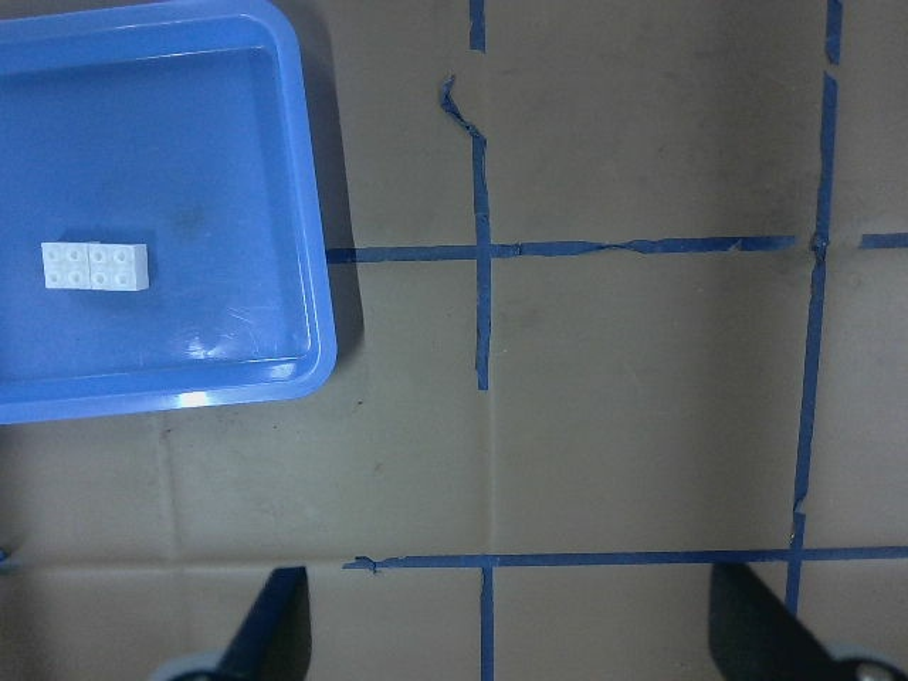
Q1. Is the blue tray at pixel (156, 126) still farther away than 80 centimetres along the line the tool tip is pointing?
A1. No

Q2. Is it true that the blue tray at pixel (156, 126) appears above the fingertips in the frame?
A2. Yes.

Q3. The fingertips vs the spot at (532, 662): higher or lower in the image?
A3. In the image, the fingertips appear higher than the spot at (532, 662).

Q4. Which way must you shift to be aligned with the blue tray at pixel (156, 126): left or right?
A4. My answer: left.

